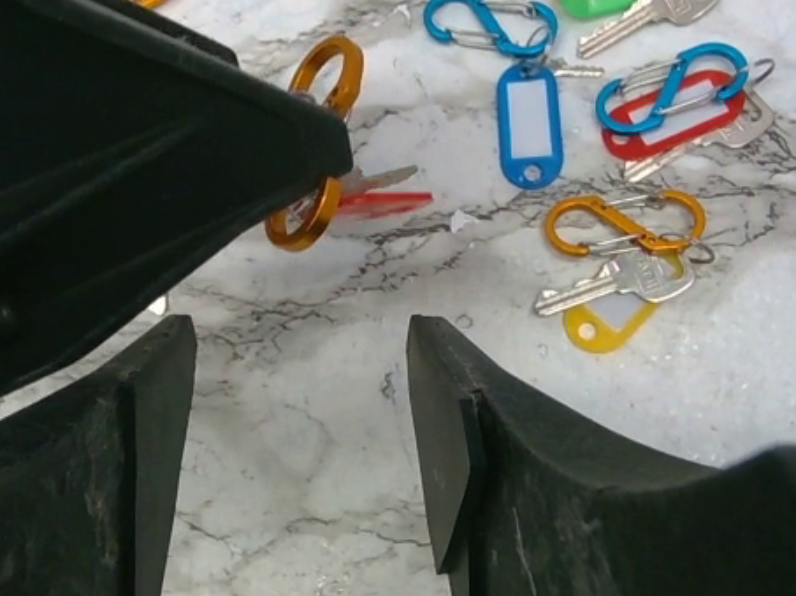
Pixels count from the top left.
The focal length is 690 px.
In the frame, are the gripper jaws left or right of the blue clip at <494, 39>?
left
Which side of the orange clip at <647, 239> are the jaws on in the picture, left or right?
left
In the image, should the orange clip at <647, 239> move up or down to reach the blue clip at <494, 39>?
up
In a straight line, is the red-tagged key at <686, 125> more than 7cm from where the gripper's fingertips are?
Yep
